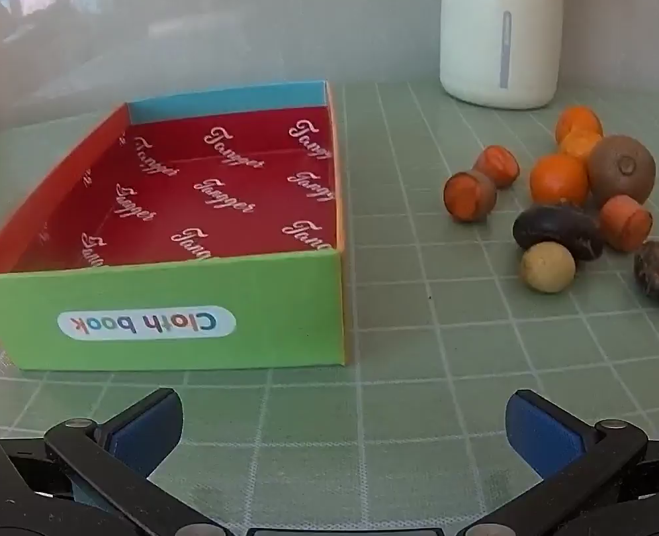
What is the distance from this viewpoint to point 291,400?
19.0 centimetres

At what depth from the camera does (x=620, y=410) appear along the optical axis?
170 mm

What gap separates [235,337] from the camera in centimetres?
19.1

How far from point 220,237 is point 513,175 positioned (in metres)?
0.197

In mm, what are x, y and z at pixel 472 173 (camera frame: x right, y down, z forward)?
(84, -56, 280)

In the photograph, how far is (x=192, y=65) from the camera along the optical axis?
1.850 feet

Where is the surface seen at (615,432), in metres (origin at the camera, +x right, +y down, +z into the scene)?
(0.058, 0.033, 0.084)

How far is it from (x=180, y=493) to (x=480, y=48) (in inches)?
17.60

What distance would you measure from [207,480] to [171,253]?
15.2cm

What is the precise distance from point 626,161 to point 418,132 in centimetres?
19.5

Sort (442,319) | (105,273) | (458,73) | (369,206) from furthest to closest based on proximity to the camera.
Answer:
1. (458,73)
2. (369,206)
3. (442,319)
4. (105,273)

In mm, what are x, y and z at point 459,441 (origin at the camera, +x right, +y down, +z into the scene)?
(47, 63, 169)

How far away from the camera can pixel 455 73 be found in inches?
18.40

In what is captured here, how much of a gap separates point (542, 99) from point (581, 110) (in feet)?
0.393

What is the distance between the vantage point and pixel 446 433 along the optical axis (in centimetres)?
17.2

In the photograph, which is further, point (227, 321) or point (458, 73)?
point (458, 73)

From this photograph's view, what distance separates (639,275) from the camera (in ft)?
0.726

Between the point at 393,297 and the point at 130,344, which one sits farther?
the point at 393,297

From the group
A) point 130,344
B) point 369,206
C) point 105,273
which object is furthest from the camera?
point 369,206

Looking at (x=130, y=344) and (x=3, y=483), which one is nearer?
(x=3, y=483)

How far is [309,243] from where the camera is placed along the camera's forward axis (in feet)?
0.913

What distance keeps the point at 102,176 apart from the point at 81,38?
1.175 ft

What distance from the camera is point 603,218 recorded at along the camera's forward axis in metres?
0.256
